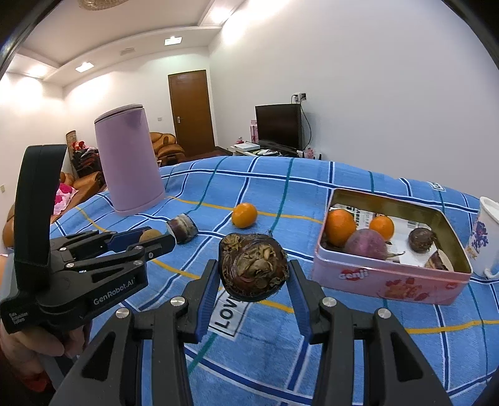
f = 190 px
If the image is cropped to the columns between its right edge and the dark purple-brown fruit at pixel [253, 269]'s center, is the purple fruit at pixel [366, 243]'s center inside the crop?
yes
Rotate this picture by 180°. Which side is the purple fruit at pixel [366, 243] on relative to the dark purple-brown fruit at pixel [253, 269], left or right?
left
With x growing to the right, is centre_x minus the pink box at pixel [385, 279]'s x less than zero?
yes
